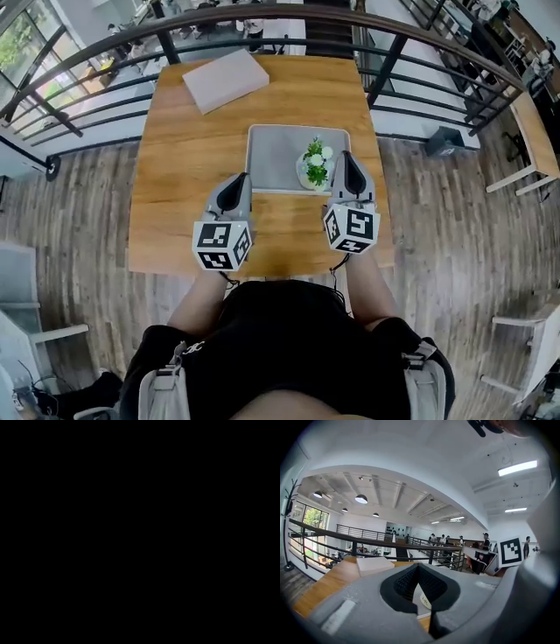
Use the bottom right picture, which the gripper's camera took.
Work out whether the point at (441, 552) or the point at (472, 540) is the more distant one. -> point at (472, 540)
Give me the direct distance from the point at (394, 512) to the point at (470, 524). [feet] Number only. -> 24.7
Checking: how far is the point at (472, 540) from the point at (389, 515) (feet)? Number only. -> 26.9
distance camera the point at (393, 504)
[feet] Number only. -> 19.3
